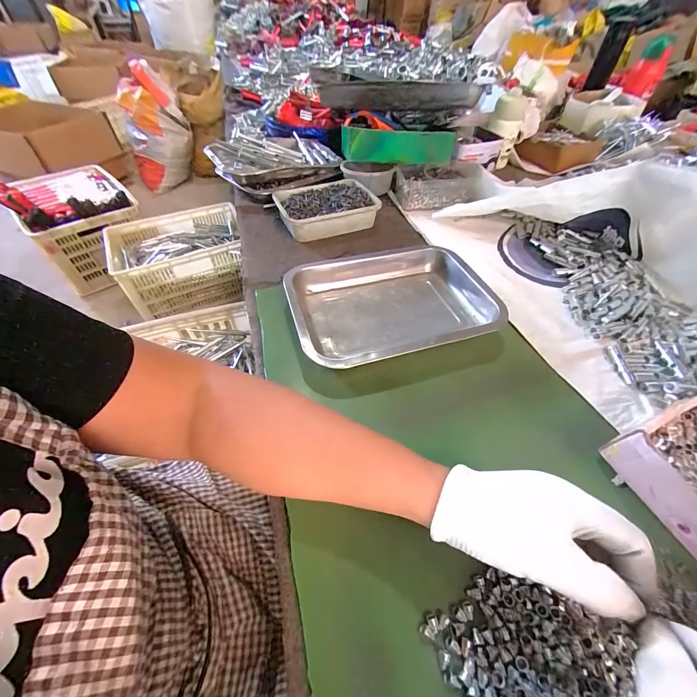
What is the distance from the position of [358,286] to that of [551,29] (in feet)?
3.252

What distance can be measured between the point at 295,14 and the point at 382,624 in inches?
75.69

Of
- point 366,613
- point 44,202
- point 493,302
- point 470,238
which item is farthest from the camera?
point 44,202

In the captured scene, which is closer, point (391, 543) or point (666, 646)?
point (666, 646)

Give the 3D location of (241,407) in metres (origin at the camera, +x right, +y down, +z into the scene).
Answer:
(-0.088, 0.049, 0.257)

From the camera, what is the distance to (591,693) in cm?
19.6

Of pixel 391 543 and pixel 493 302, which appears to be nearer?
pixel 391 543

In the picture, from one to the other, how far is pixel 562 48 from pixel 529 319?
0.998m

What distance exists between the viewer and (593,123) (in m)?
0.815

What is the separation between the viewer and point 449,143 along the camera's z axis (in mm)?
637

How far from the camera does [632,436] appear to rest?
0.872 ft

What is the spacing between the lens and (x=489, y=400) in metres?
0.347

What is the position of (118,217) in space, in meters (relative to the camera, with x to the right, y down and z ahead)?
(-0.835, -0.475, 1.130)

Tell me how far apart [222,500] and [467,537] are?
318 mm

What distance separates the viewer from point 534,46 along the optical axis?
2.841 feet

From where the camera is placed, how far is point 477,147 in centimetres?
64.9

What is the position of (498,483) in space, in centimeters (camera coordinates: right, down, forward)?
(10.3, 9.2, 21.3)

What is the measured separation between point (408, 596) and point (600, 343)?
0.368 m

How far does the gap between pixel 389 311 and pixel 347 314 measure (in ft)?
0.192

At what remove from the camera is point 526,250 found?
21.04 inches

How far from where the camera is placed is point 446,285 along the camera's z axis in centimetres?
45.6

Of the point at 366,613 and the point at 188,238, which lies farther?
the point at 188,238

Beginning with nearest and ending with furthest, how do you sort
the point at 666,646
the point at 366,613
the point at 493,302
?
the point at 666,646 < the point at 366,613 < the point at 493,302
